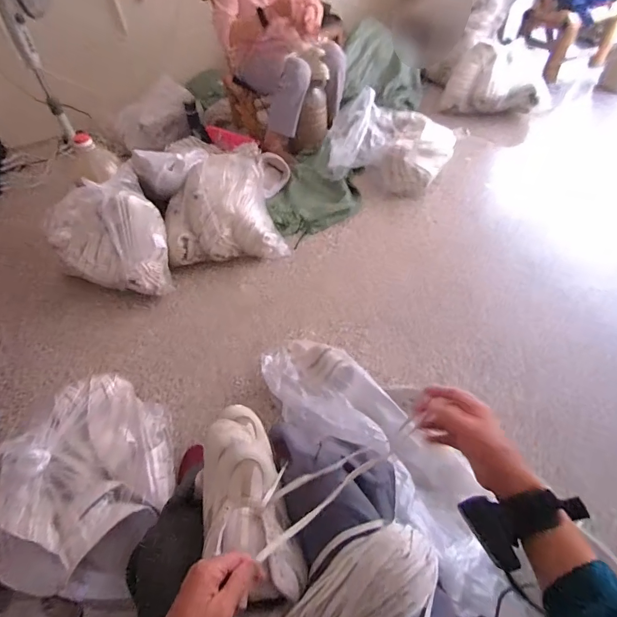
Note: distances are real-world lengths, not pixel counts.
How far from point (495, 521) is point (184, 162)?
4.874ft

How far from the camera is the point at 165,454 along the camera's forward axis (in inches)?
35.77

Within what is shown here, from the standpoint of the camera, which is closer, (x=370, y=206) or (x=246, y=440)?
(x=246, y=440)

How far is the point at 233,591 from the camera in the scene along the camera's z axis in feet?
1.32

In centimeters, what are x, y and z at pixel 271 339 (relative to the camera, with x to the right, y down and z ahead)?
(-11.9, 9.8, 120.7)

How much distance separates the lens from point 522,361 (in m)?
1.16

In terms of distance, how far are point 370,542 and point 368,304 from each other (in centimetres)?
89.7

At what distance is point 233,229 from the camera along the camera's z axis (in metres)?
1.38

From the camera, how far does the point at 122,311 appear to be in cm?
135.0

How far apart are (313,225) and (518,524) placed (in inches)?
50.56

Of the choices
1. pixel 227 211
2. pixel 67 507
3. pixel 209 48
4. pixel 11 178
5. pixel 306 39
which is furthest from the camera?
pixel 209 48

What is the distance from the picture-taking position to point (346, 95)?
202.0cm

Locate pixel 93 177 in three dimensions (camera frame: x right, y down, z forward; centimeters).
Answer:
(-82.5, -50.1, 142.0)

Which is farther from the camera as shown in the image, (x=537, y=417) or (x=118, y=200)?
(x=118, y=200)

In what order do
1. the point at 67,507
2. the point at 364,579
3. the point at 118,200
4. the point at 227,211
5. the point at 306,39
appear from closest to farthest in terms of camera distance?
1. the point at 364,579
2. the point at 67,507
3. the point at 118,200
4. the point at 227,211
5. the point at 306,39

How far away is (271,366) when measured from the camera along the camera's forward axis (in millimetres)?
999

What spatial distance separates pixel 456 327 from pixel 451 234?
44.3 cm

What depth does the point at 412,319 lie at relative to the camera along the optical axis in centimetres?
124.3

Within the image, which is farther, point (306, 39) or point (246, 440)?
point (306, 39)

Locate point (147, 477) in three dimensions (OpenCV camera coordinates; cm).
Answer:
(-34.0, 35.7, 78.7)

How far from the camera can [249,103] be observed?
6.014 ft

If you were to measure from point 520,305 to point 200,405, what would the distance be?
1.09 meters

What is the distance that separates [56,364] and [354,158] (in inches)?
54.18
